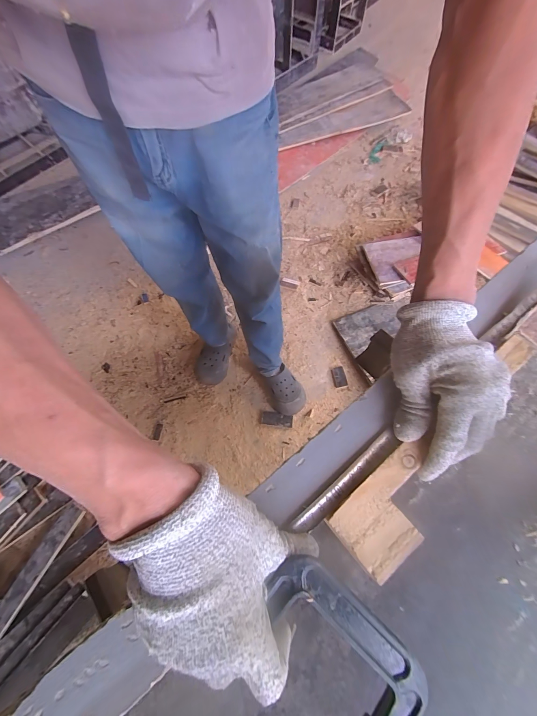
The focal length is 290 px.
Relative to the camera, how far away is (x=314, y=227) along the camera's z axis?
1581 millimetres

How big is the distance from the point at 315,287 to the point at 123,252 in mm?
973

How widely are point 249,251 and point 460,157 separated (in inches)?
16.62

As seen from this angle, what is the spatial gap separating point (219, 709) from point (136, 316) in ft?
4.326

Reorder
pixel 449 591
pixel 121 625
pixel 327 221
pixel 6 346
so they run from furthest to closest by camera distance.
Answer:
pixel 327 221, pixel 449 591, pixel 121 625, pixel 6 346

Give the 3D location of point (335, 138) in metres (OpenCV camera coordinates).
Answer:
(0.434, -1.416, 1.877)

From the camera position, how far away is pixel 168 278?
0.736 metres

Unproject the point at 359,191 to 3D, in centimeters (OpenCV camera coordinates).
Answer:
(53.2, -97.2, 169.1)

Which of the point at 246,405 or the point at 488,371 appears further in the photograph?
the point at 246,405

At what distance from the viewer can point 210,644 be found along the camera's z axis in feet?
0.522

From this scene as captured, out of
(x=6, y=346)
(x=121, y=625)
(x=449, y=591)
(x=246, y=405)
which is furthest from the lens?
(x=246, y=405)

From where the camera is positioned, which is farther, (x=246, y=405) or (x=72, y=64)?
(x=246, y=405)

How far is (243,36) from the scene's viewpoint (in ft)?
1.087

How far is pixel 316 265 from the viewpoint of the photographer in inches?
56.81

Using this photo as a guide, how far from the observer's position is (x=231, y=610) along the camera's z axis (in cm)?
16.2

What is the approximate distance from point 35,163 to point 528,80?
8.216 ft

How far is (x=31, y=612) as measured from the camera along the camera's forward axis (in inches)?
31.26

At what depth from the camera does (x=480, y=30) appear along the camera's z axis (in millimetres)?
214

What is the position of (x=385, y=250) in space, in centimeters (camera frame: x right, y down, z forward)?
(53.6, -49.0, 132.7)

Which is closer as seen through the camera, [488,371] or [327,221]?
[488,371]

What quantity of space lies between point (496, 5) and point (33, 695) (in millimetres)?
595

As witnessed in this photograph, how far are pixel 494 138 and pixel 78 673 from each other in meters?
0.523

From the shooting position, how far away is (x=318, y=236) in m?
1.553
